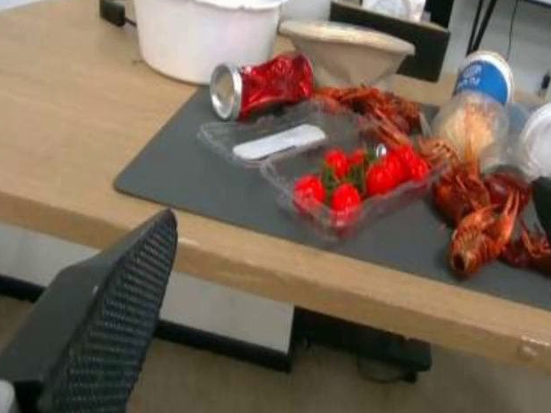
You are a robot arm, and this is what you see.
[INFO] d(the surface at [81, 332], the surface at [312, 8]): 81.4 centimetres
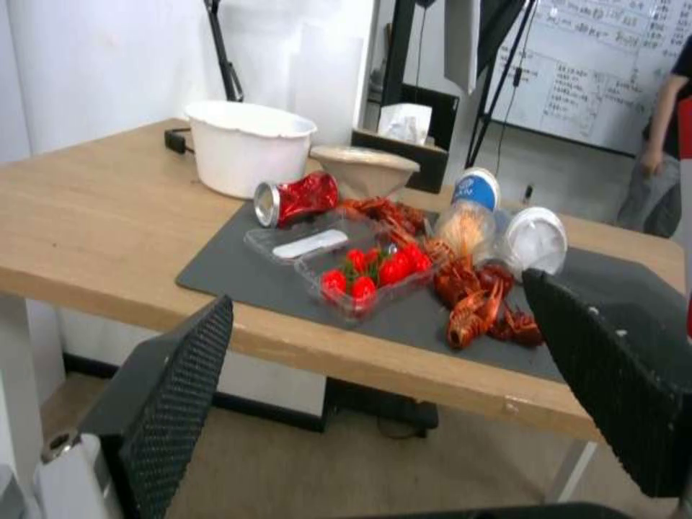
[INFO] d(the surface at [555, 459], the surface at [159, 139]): 152.5 centimetres
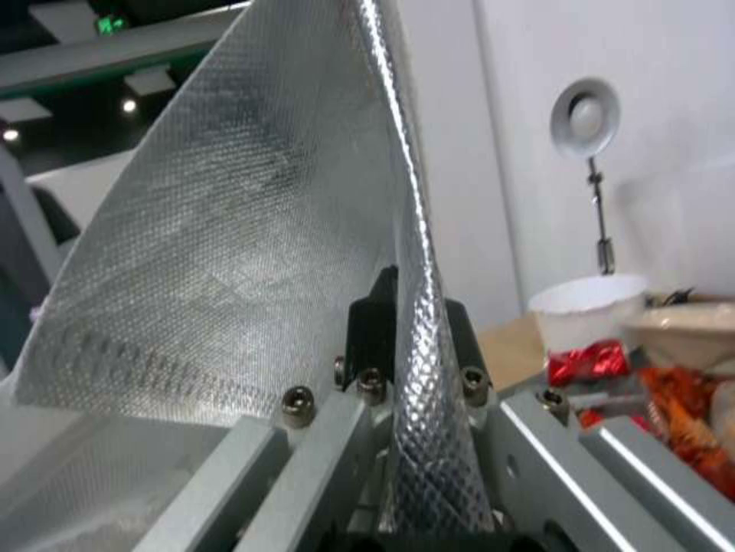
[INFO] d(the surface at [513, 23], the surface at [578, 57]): 29.3 centimetres
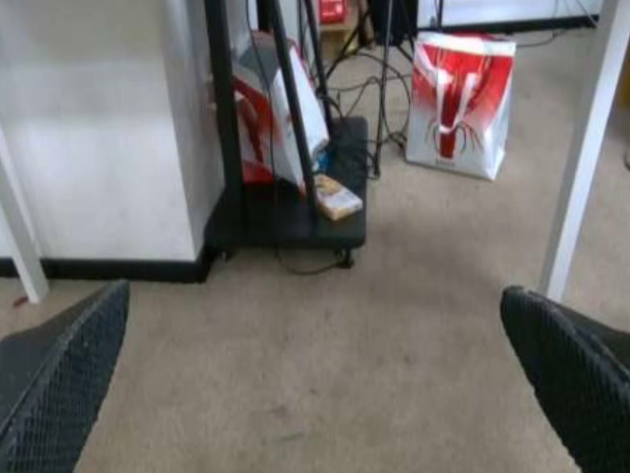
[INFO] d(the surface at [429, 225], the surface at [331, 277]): 33.3 centimetres
